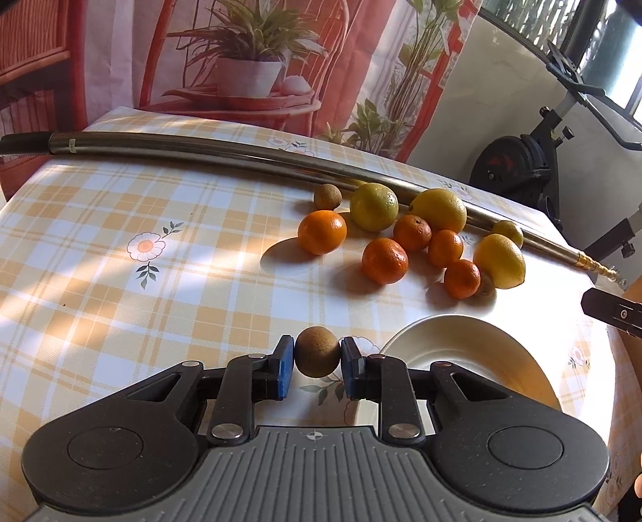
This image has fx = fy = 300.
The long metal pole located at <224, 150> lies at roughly 283 mm from the camera.
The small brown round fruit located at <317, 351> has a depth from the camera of 135 mm.
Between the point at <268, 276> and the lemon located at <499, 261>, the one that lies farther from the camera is the lemon located at <499, 261>.
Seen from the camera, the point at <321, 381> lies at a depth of 178 mm.
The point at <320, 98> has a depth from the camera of 645 mm.
